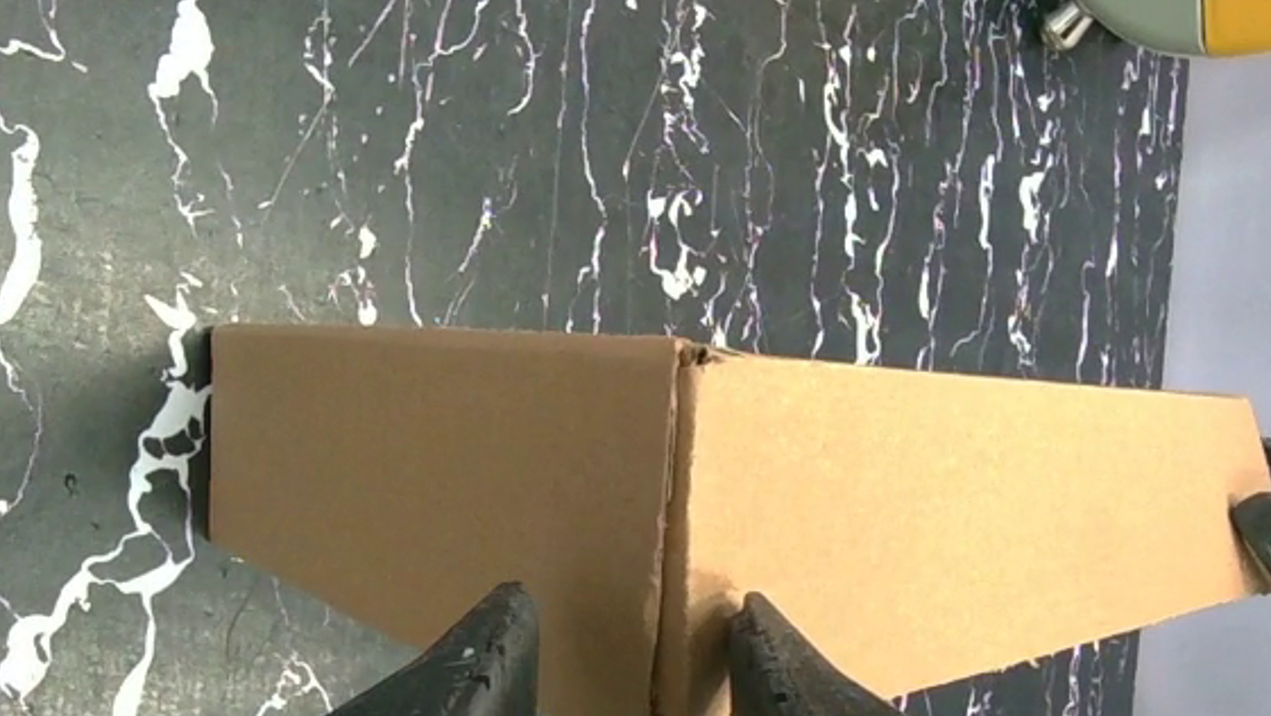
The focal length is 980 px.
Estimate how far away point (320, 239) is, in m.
0.29
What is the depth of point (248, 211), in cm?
27.3
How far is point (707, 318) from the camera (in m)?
0.40
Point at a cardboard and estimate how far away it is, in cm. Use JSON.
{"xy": [968, 520], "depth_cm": 19.2}
